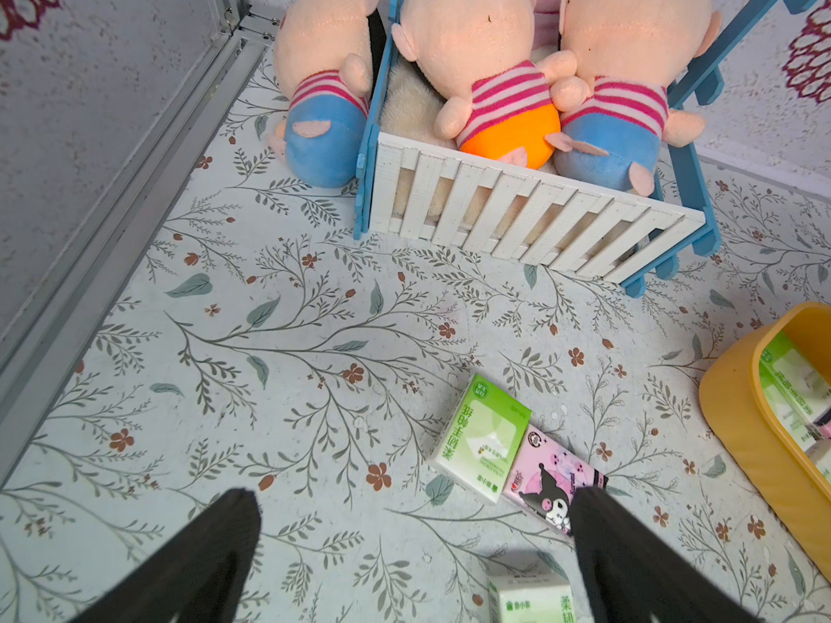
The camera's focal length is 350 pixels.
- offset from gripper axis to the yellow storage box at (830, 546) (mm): 310 right, then 183 down
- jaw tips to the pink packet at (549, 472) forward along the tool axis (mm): 117
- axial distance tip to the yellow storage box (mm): 99
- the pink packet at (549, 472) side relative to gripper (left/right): right
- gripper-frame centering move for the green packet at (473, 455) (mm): 36 right, then 115 down
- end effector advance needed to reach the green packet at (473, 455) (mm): 118
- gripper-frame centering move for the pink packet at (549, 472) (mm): 93 right, then 131 down
